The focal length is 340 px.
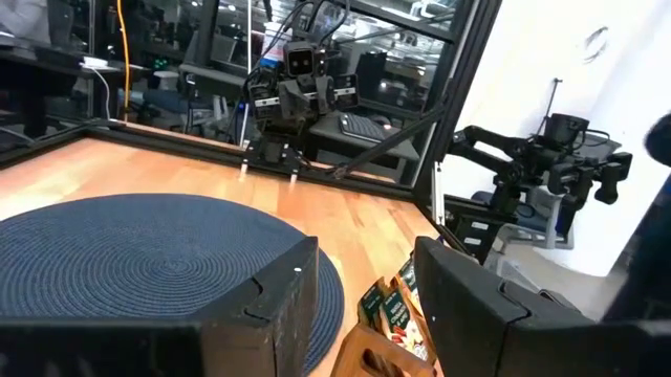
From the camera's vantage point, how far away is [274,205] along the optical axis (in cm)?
60.8

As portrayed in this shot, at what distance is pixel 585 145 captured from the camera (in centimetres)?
78.7

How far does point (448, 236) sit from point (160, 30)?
337.3 centimetres

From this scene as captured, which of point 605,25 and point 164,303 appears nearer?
point 164,303

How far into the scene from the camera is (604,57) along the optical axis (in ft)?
9.54

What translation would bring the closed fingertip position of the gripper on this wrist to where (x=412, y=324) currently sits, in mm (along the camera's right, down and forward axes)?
(56, 99, 195)

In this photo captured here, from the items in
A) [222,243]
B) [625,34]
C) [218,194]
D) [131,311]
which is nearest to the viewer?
[131,311]

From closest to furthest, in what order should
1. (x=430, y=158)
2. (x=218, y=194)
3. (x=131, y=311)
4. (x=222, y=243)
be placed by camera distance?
1. (x=131, y=311)
2. (x=222, y=243)
3. (x=218, y=194)
4. (x=430, y=158)

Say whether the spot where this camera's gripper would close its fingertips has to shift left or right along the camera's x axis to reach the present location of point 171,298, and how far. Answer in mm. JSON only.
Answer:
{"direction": "left", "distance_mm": 175}

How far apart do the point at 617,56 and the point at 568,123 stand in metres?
2.97

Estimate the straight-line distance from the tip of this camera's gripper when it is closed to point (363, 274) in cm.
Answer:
37.5

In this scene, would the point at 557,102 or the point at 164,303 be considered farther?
the point at 557,102

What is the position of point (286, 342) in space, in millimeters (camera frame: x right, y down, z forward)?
(-9, 27, 62)

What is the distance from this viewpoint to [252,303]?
0.205 ft

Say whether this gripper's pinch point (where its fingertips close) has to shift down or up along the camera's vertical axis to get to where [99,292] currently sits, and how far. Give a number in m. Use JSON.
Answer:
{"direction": "down", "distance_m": 0.075}

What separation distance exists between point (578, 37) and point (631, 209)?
5.286 ft

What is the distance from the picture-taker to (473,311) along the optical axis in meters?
0.07

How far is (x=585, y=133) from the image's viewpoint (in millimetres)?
782

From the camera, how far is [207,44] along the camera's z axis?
1100 millimetres

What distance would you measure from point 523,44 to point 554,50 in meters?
0.29

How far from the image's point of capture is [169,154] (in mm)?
705

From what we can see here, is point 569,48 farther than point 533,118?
No

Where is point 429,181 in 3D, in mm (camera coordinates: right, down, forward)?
(218, -26, 818)

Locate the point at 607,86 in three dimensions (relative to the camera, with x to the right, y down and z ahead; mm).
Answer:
(2352, -930, 2936)

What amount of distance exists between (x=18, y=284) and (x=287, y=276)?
1.178 ft

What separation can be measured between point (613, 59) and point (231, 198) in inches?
142.51

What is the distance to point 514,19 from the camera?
9.644ft
